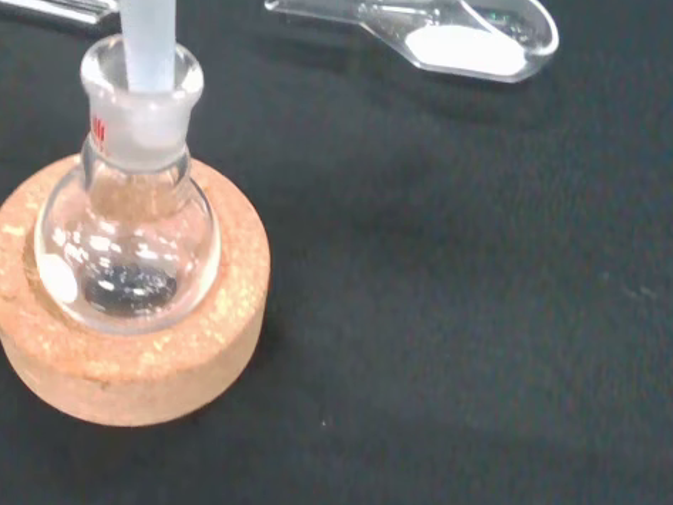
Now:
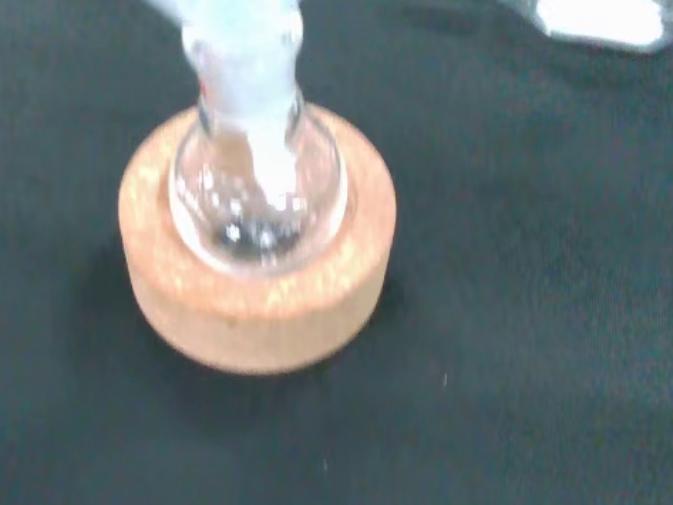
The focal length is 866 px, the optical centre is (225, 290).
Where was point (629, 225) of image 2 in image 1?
[494, 258]
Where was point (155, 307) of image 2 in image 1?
[25, 368]
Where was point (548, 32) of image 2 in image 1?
[418, 63]
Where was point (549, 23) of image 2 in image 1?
[418, 55]
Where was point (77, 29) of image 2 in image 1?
out of view
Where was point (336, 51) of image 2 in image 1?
[209, 86]
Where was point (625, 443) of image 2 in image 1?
[494, 478]
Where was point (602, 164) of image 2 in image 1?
[467, 197]
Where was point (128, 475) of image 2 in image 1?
out of view
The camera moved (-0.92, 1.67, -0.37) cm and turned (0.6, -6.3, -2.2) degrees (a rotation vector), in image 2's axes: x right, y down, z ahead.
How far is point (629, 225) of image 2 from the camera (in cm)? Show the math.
In image 1: (494, 258)
Lens distortion: small
With the camera's turn undone = (494, 258) rotated by (-0.6, 6.3, 2.2) degrees = (603, 279)
Parallax in y = 279 − 225 = 54 px
Pixels from centre = 279 − 290 = -11 px
Depth = (focal length × move down − pixels from centre × move ahead) / parallax = (866 × 1.67 − (-11) × (-0.37)) / 54 = (1446.22 − 4.07) / 54 = 1442.15 / 54 = 26.7 cm
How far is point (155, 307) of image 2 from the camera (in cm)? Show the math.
In image 1: (25, 368)
Lens distortion: small
With the camera's turn undone = (25, 368) rotated by (-0.6, 6.3, 2.2) degrees = (120, 370)
Parallax in y = 370 − 307 = 63 px
Pixels from centre = 370 − 290 = 80 px
Depth = (focal length × move down − pixels from centre × move ahead) / parallax = (866 × 1.67 − 80 × (-0.37)) / 63 = (1446.22 − (-29.6)) / 63 = 1475.82 / 63 = 23.4 cm
